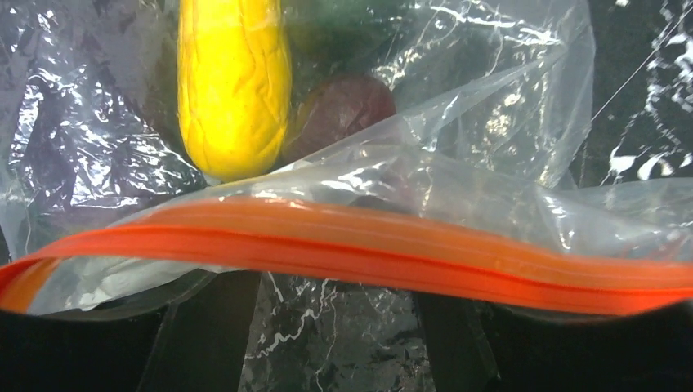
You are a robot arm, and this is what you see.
Quick one: depth of the point at (663, 133)? (in centimeters) Answer in JSON.
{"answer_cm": 15}
Give me the range from the camera to the point at (485, 142). (in centimeters) Answer in JSON.
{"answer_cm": 16}
Need to know the nearer one: the point at (619, 280) or the point at (102, 82). Answer in JSON.
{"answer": "point at (619, 280)"}
Tell me how much more distant the point at (266, 68) is than the point at (314, 268). (in centimeters) Answer in JSON.
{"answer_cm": 2}
Compute the depth of the point at (601, 238) in camera coordinates. (in centimeters) Answer in JSON.
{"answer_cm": 14}
Now find how far the point at (266, 68) is from the point at (314, 268). (in centimeters) Answer in JSON.
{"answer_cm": 8}
